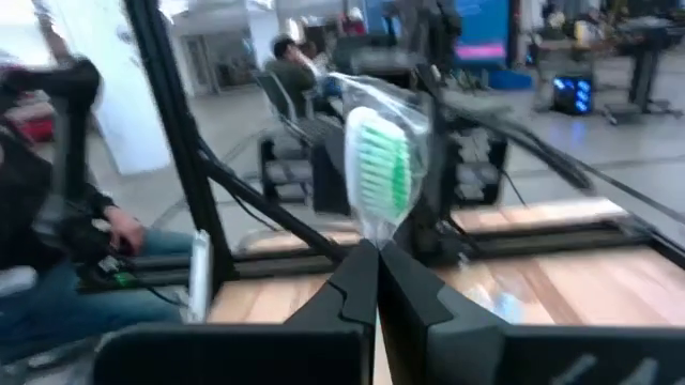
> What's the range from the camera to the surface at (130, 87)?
Roughly 3.547 meters
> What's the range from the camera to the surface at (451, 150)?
Roughly 0.238 meters
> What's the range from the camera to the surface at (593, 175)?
Roughly 2.829 meters
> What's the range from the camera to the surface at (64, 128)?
Roughly 0.538 meters
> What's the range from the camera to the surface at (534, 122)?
Roughly 4.330 meters
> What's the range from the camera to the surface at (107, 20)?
Roughly 3.327 meters
